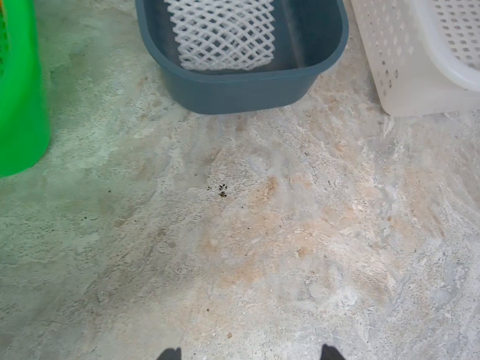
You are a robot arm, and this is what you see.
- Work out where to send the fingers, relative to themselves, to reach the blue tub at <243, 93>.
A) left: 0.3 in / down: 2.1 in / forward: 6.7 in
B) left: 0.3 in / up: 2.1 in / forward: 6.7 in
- B) left: 0.3 in / up: 2.1 in / forward: 6.7 in
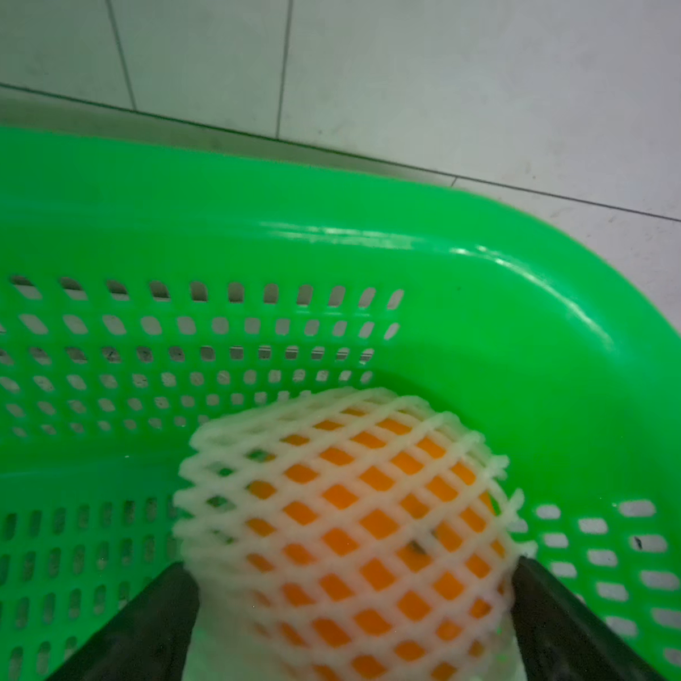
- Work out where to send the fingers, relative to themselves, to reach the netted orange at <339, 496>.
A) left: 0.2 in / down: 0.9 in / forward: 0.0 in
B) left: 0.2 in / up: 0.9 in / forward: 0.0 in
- B) left: 0.2 in / up: 0.9 in / forward: 0.0 in
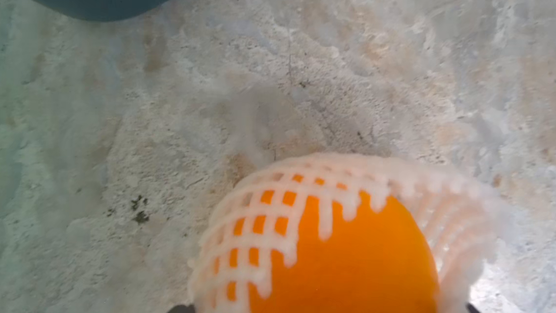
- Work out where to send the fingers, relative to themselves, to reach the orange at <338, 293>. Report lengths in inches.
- Right: 0.1 in / up: 0.5 in / back: 0.2 in
